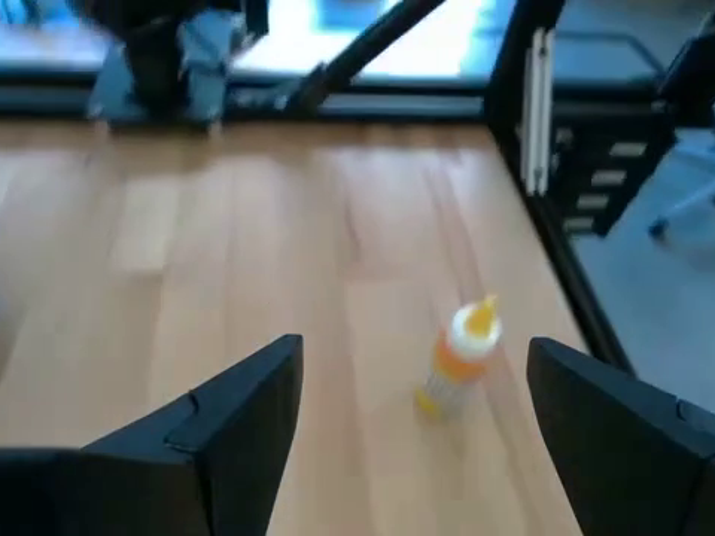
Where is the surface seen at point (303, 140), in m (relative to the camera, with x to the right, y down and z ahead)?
(-0.056, -0.132, 0.503)

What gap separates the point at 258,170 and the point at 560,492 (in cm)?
36.9

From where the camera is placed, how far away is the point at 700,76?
0.541m

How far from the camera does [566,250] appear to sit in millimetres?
440

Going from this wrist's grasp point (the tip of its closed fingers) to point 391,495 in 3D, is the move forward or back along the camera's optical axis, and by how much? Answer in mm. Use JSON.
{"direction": "forward", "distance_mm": 190}

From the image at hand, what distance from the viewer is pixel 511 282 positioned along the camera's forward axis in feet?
1.360

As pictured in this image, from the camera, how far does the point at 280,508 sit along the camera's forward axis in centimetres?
28.9

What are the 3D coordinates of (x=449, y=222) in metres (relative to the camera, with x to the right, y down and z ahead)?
(0.086, -0.043, 0.452)

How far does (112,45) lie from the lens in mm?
519

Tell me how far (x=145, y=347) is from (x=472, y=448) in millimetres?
239

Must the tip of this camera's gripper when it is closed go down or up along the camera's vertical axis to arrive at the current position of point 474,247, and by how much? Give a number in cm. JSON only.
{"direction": "up", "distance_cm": 3.8}

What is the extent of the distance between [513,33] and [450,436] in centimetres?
38.8

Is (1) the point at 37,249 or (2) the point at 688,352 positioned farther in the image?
(2) the point at 688,352

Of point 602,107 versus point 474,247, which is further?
point 602,107

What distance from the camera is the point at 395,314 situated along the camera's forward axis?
38.2cm

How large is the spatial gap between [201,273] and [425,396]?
0.200m

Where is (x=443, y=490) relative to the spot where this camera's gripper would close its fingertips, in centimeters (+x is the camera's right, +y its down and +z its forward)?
(4.2, 12.2, 19.4)

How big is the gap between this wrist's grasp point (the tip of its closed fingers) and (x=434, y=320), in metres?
0.278

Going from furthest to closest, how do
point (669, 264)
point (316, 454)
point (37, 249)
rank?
point (669, 264) > point (37, 249) > point (316, 454)

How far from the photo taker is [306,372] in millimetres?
345

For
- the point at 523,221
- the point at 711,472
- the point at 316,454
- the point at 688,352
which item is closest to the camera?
the point at 711,472

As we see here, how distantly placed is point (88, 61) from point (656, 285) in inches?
63.94

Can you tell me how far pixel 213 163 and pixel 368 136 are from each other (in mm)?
164

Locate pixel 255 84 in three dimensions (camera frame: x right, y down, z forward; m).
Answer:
(-0.110, -0.198, 0.522)

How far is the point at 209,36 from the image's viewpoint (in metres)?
0.551

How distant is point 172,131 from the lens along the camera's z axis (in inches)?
19.37

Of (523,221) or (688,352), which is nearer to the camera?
(523,221)
